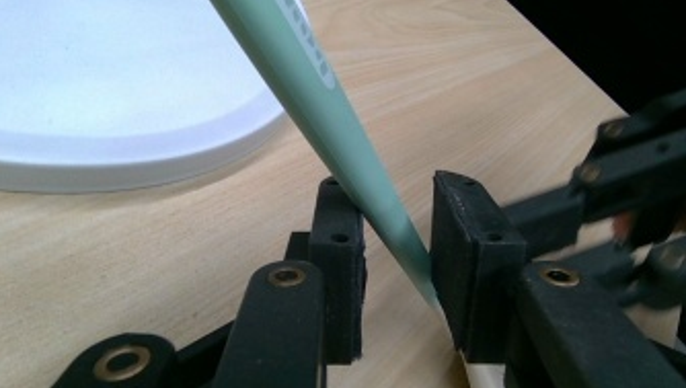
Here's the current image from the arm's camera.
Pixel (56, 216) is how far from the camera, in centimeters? Its depth is about 12.9 centimeters.
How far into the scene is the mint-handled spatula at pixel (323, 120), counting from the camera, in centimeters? Estimated at 7.3 centimeters.
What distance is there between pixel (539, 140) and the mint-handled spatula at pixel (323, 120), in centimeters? It comes to 26.3 centimeters.
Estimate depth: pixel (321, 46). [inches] It's about 9.6 inches away.
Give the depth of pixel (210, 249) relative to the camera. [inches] 5.6 inches.
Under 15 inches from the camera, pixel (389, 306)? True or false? True
